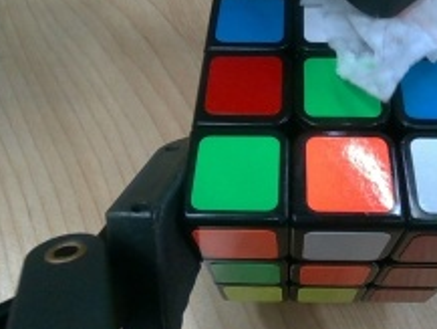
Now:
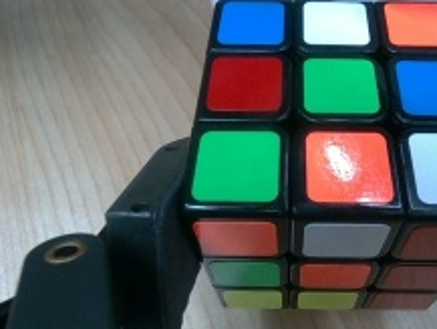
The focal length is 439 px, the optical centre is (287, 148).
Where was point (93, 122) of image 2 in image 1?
[50, 122]
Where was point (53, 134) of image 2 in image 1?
[7, 137]
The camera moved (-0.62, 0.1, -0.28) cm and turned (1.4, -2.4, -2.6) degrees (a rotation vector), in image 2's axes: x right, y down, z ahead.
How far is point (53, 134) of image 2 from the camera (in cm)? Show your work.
Match in image 1: (7, 137)
Lens distortion: small
Corrected for the turn = (7, 137) rotated by (-1.4, 2.4, 2.6) degrees = (33, 136)
Shift in x = 33 - 53 = -20 px
Pixels from centre = 33 - 287 = -254 px
Depth = (focal length * move right - pixels from centre * move ahead) / shift = (439 * (-0.62) - (-254) * (-0.28)) / (-20) = (-272.18 - 71.12) / (-20) = -343.3 / (-20) = 17.2 cm
